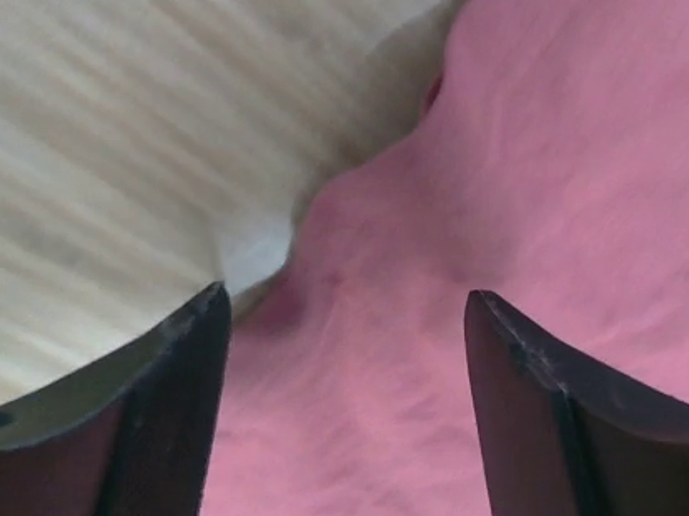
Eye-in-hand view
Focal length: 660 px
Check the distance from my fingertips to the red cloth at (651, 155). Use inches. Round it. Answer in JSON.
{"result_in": 3}

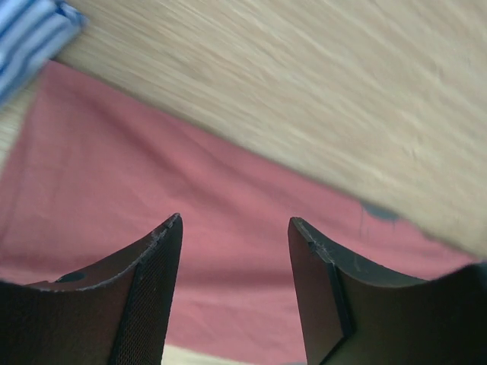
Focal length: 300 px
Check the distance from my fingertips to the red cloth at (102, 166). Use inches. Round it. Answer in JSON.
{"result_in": 5}

